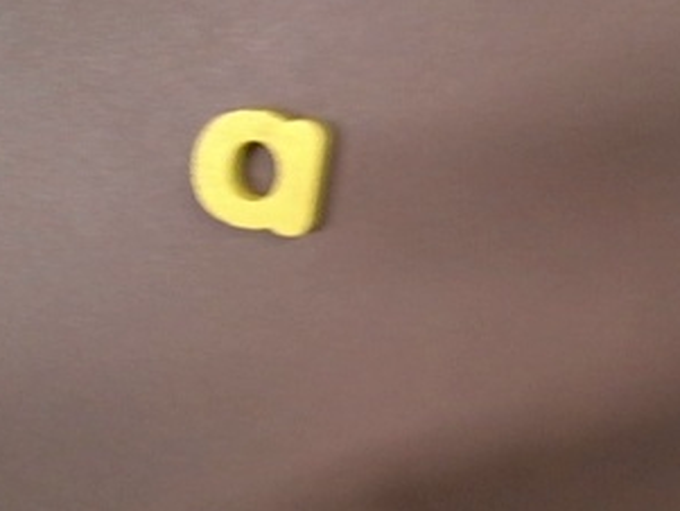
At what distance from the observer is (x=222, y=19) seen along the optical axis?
0.620ft

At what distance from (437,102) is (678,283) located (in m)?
0.07

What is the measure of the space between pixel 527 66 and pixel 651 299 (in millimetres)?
56

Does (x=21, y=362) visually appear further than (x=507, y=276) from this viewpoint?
Yes

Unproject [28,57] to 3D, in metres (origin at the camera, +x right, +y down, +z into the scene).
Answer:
(-0.064, -0.041, 0.197)

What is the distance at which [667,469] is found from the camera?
0.617ft

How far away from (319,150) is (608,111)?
0.06 metres

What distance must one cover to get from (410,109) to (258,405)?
0.244 ft

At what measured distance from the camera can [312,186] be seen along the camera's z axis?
0.18 meters

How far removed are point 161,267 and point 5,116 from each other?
45 mm

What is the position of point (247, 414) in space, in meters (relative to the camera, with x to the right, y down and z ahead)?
(-0.021, 0.037, 0.203)

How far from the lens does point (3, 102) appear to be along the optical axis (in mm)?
200

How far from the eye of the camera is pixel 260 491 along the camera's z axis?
0.21m

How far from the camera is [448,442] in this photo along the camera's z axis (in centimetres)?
19.6

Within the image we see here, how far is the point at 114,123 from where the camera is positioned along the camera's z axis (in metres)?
0.20

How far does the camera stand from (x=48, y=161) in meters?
0.20

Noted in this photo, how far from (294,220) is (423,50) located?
0.04m

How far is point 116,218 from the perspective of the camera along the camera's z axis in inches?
7.88

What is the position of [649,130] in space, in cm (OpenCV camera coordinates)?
(6.4, -2.6, 17.7)
